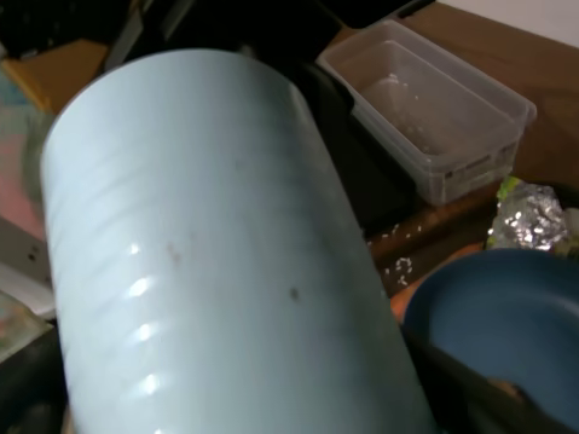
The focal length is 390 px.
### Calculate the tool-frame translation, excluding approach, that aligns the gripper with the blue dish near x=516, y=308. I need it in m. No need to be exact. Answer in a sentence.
It's 0.29 meters right and 0.18 meters down.

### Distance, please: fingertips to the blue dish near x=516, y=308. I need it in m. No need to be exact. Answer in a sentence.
I estimate 0.42 meters.

